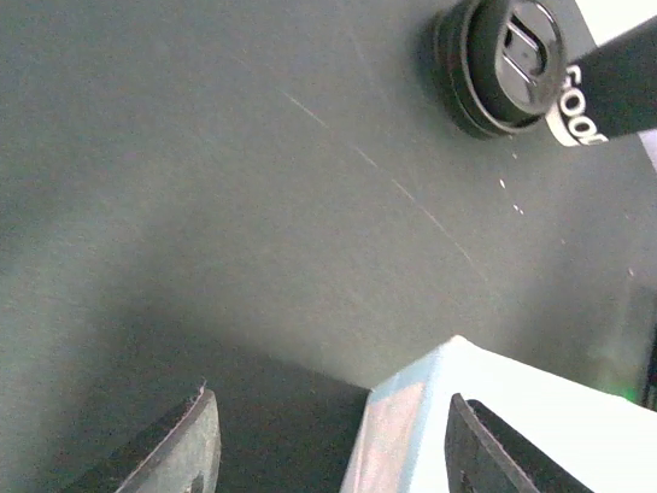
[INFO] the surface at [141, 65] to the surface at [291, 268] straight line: 0.098 m.
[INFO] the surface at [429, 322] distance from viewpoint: 0.257 m.
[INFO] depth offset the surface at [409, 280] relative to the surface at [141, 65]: 0.072 m.
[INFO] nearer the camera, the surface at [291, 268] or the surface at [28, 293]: The surface at [28, 293].
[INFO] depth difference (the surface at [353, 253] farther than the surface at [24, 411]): 0.090 m.
